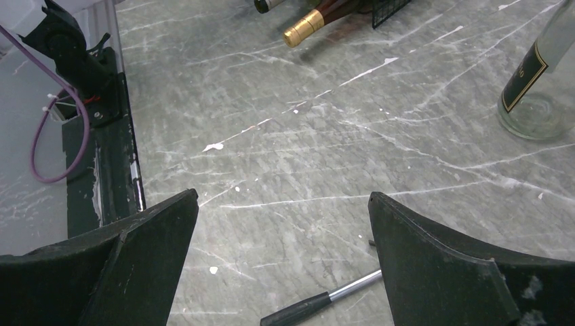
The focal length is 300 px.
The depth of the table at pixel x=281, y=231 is 36.4cm.
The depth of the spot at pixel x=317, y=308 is 30.9cm.
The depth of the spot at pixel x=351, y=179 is 37.5cm.
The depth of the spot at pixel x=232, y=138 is 44.3cm.
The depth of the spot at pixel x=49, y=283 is 6.0cm.
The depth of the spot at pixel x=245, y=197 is 39.5cm.
